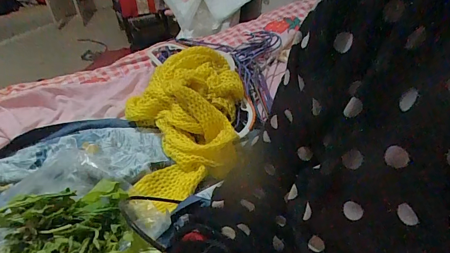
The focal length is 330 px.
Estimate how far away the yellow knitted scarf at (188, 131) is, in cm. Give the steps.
Edge pixels: (185, 49), (185, 199)
True span ~ 27.0 cm
Apparent span = 199 - 49 = 150 px
Distance from the camera = focal length * true span / apparent span = 330 * 27.0 / 150 = 59.4 cm
